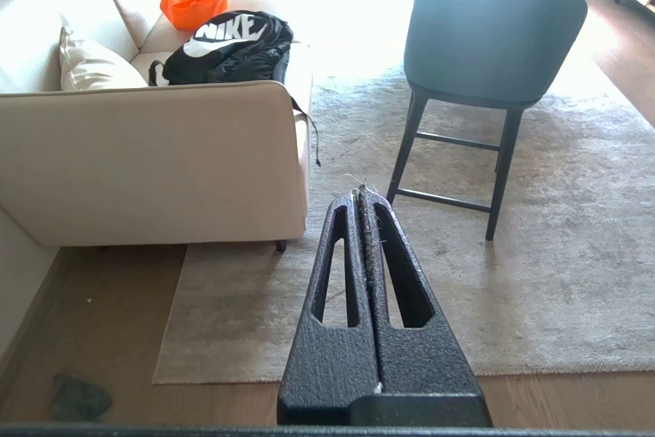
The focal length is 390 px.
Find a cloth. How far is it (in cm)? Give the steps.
Position in the image: (79, 397)
Endpoints: (52, 396), (113, 401)
Span in the image = √((113 - 52)² + (401 - 396)²) = 61 px
Physical span ≈ 17.4 cm
Depth = focal length × physical span / span in the image = 390 × 17.4 / 61 = 111.2 cm
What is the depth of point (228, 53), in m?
1.22
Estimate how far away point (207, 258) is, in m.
1.35
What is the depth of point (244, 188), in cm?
103.6
